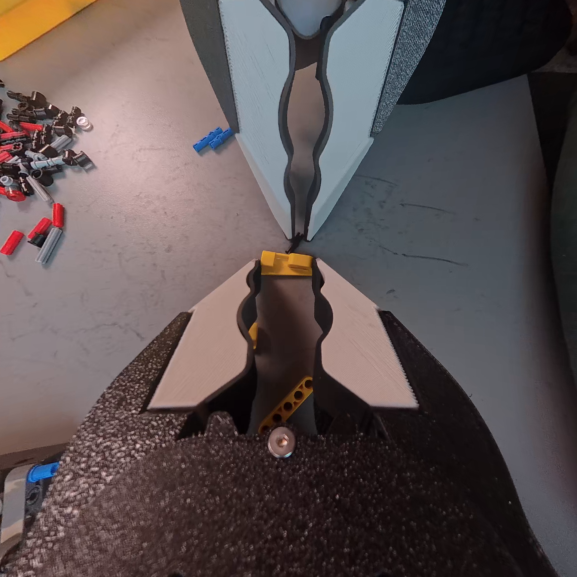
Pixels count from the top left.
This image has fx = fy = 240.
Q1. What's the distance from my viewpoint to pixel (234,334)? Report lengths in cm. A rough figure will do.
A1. 8

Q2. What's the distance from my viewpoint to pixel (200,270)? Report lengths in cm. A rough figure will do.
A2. 15

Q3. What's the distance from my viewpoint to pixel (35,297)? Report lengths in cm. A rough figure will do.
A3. 15

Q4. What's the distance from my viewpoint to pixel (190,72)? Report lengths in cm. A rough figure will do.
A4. 19

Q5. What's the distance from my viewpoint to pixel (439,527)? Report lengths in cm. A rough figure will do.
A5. 4

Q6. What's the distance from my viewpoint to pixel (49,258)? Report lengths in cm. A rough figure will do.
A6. 15

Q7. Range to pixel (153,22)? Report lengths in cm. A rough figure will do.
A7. 20

